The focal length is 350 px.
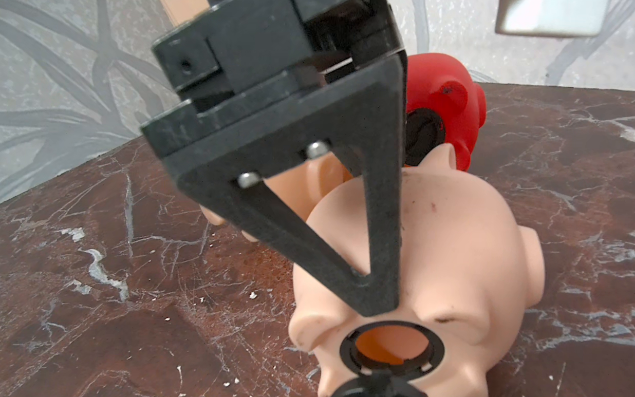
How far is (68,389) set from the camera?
0.248 metres

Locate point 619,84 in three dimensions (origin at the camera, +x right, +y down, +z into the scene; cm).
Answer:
(37.0, -13.1, 38.0)

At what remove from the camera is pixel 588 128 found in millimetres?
314

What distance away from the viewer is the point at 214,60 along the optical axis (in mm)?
105

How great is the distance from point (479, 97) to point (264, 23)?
0.778 feet

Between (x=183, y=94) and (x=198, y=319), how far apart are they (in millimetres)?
192

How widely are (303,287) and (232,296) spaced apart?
0.496ft

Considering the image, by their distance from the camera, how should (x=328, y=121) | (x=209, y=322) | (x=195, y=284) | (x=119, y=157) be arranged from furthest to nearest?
(x=119, y=157) > (x=195, y=284) > (x=209, y=322) > (x=328, y=121)

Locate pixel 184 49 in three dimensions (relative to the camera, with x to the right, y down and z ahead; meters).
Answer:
(-0.035, -0.038, 0.106)

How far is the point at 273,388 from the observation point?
20.1cm

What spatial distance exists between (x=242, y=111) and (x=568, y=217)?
0.253 meters

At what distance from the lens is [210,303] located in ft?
0.896

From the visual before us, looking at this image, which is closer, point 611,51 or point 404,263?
point 404,263

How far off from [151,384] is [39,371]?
3.85 inches

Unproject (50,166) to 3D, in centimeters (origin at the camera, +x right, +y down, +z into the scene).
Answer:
(-42.3, -4.3, 65.0)

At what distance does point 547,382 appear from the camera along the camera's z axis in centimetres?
15.2

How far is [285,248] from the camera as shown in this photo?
11.2 centimetres

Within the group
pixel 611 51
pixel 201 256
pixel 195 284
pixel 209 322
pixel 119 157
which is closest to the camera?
pixel 209 322

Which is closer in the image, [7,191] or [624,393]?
[624,393]

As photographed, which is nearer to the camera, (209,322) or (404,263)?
(404,263)

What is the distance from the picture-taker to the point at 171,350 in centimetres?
24.8

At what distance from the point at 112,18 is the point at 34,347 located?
0.548 m

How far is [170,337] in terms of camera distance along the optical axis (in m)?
0.258
